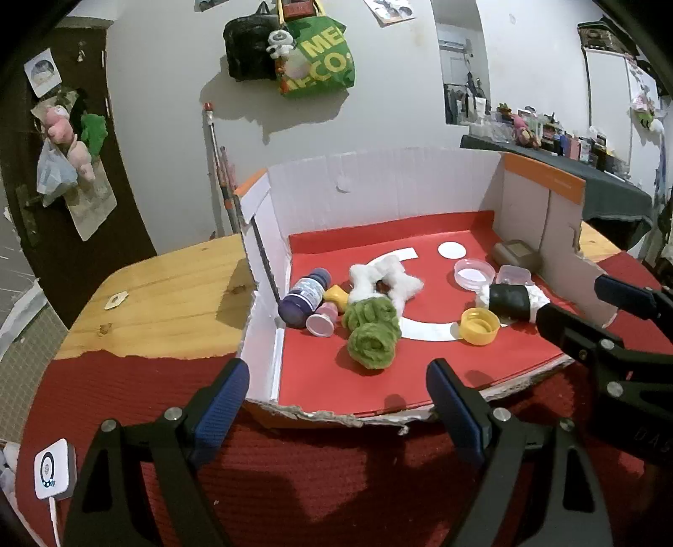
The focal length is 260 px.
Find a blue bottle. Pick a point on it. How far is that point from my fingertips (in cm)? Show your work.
Where the fingertips would meet: at (336, 358), depth ≈ 13.1 cm
Blue bottle: at (302, 301), depth ≈ 19.2 cm
Forward = object depth - fingertip depth = 19.2 - 13.1 = 6.1 cm
Right of the fingertips ≈ -2.5 cm
Down from the fingertips ≈ -2.7 cm
Distance = √(forward² + right² + down²) = √(6.1² + (-2.5)² + (-2.7)²) = 7.1 cm
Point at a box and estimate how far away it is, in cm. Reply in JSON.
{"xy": [335, 211], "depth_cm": 27.0}
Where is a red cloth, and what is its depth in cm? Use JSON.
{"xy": [368, 487], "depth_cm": 10.6}
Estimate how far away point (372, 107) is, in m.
0.977
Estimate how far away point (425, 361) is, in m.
0.161
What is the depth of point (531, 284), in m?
0.184
